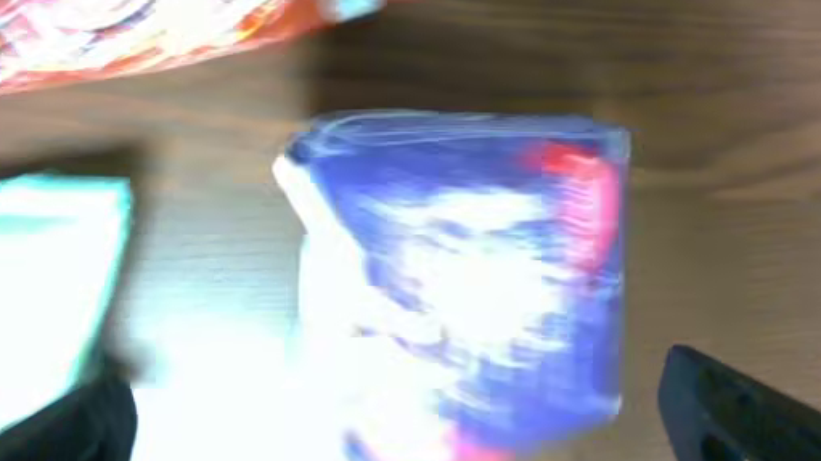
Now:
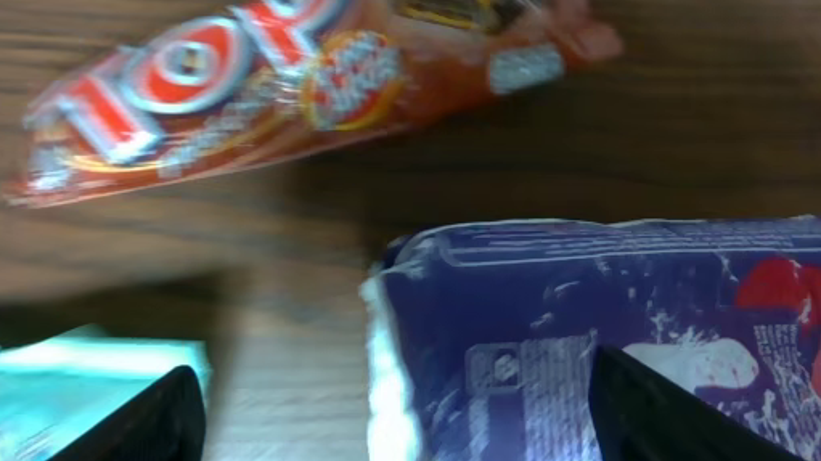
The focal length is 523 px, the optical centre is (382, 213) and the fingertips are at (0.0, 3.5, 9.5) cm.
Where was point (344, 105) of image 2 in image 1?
[224, 26]
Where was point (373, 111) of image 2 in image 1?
[247, 31]
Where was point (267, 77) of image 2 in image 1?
[162, 2]
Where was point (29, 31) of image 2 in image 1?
out of view
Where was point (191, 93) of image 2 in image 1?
[101, 13]
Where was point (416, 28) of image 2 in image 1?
out of view
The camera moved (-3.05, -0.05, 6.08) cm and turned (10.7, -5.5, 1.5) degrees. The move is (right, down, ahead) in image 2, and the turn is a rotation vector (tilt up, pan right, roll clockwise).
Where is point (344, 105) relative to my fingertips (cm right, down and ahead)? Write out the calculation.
Same point in image 1: (224, 26)
Lens distortion: small
With the camera's turn undone = (224, 26) rotated by (-10.7, 5.5, -1.5) degrees = (280, 137)
Parallax in x = 280 − 344 = -64 px
Pixels from centre = 280 − 382 = -102 px
Depth = (focal length × move right − pixels from centre × move ahead) ÷ parallax = (523 × (-3.05) − (-102) × 6.08) ÷ (-64) = (-1595.15 − (-620.16)) ÷ (-64) = -974.99 ÷ (-64) = 15.2 cm
Right of the camera = (x − centre x) × depth ÷ focal length = (344 − 382) × 15.2 ÷ 523 = -1.1 cm
Down from the camera = (y − centre y) × depth ÷ focal length = (105 − 213) × 15.2 ÷ 523 = -3.1 cm
From the fingertips = (right, down, depth) − fingertips = (-1.1, -3.1, 15.2) − (0.0, 3.5, 9.5) = (-1.1, -6.6, 5.7) cm
Would the fingertips close on that exact spot? no
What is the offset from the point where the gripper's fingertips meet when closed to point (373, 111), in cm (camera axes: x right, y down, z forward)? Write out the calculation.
Same point in image 1: (247, 31)
Lens distortion: small
With the camera's turn undone = (247, 31) rotated by (-10.7, 5.5, -1.5) degrees = (301, 140)
Parallax in x = 301 − 373 = -72 px
Pixels from centre = 301 − 382 = -81 px
Depth = (focal length × move right − pixels from centre × move ahead) ÷ parallax = (523 × (-3.05) − (-81) × 6.08) ÷ (-72) = (-1595.15 − (-492.48)) ÷ (-72) = -1102.67 ÷ (-72) = 15.3 cm
Right of the camera = (x − centre x) × depth ÷ focal length = (373 − 382) × 15.3 ÷ 523 = -0.3 cm
Down from the camera = (y − centre y) × depth ÷ focal length = (111 − 213) × 15.3 ÷ 523 = -3.0 cm
From the fingertips = (right, down, depth) − fingertips = (-0.3, -3.0, 15.3) − (0.0, 3.5, 9.5) = (-0.3, -6.5, 5.8) cm
Would the fingertips close on that exact spot? no
